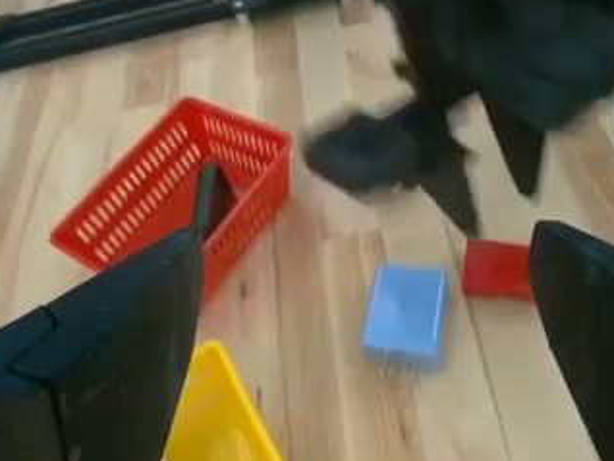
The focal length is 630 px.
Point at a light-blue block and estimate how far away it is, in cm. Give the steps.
Location: (410, 286)
Edge pixels: (400, 359), (409, 267)
Size in the image = sqrt((409 - 400)^2 + (359 - 267)^2) = 92 px
Real size: about 5.7 cm
Distance = focal length * real size / size in the image = 630 * 5.7 / 92 = 39.0 cm
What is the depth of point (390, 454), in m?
0.348
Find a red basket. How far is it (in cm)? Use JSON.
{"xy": [134, 207], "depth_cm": 47.8}
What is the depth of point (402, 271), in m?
0.392
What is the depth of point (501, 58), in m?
0.260
